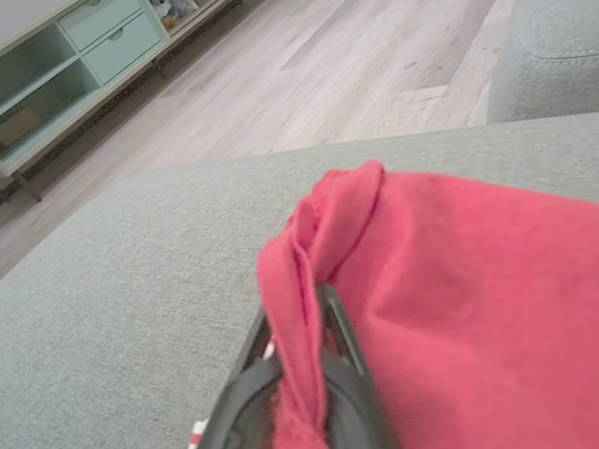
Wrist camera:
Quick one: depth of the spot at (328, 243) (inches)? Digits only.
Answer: 5
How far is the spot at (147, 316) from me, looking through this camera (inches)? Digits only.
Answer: 10
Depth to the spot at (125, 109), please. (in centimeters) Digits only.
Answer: 227
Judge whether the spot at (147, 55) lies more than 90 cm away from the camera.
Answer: Yes.
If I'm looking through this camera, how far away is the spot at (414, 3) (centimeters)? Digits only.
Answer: 166
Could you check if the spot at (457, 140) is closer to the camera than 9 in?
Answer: No.
